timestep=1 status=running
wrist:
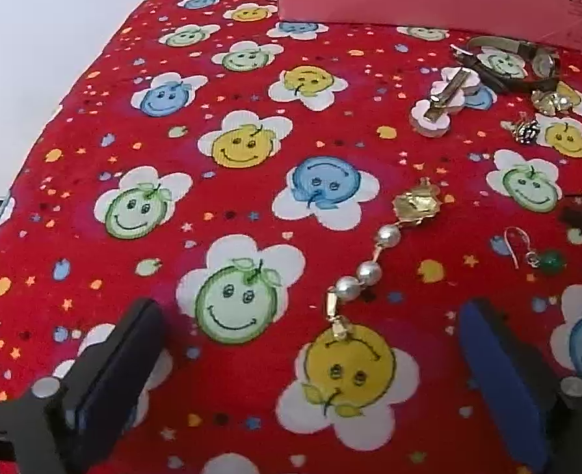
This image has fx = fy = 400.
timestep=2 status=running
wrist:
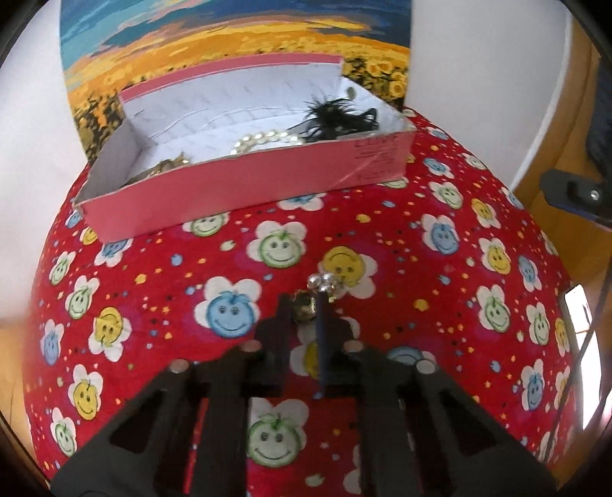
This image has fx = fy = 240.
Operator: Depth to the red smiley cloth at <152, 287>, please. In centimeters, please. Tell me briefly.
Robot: The depth is 12.8 centimeters.
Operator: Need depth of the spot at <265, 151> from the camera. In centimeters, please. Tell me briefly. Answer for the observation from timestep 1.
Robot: Depth: 16.8 centimeters.
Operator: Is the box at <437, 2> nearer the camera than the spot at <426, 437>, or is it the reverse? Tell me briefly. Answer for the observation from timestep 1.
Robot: Looks like the spot at <426, 437>.
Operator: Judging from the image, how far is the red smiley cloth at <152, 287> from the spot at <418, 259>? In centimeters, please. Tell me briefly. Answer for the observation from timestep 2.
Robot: I'd say 17.8 centimeters.
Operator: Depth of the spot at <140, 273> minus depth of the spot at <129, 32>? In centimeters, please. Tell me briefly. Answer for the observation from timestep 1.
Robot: Just about -12.1 centimeters.
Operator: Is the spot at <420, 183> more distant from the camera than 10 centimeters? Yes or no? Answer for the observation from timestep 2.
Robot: yes
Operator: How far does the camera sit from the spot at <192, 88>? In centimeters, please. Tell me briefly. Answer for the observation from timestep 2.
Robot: Its depth is about 20.6 centimeters.
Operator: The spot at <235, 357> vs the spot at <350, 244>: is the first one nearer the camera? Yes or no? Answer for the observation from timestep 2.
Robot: yes
